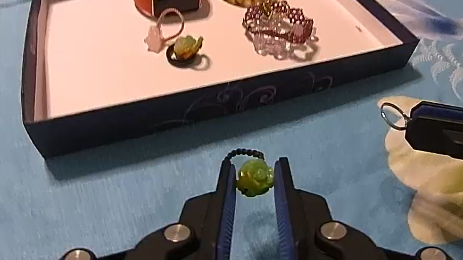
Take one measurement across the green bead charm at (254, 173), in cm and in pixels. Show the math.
Actual span ≈ 1.6 cm
Opposite edges: (254, 197), (255, 157)
Span in pixels = √((255 - 254)² + (197 - 157)²) = 40 px
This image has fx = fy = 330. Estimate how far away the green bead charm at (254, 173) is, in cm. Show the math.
Distance from the camera = focal length × actual span / span in pixels = 330 × 1.6 / 40 = 13.2 cm
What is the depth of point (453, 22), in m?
0.361
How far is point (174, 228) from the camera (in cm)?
8.1
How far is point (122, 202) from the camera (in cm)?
15.2
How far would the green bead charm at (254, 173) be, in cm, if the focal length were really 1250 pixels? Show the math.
Distance from the camera = focal length × actual span / span in pixels = 1250 × 1.6 / 40 = 50.0 cm
